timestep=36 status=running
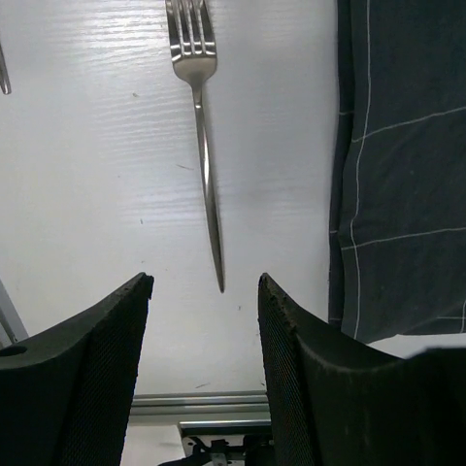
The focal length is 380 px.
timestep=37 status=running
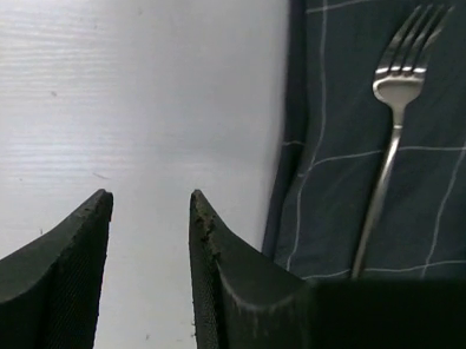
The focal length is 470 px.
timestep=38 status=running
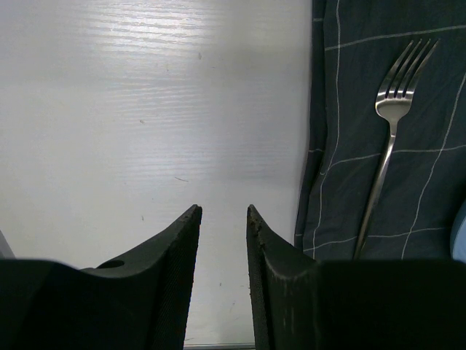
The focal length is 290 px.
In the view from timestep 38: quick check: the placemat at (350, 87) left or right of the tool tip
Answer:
right
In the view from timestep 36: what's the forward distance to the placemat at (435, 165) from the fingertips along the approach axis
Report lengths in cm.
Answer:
around 11.7 cm
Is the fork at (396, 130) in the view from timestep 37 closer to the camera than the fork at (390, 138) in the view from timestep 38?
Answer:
no
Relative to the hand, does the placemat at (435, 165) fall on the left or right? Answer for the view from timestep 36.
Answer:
right
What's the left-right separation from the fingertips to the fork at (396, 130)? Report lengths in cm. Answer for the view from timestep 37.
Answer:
13.3 cm to the right
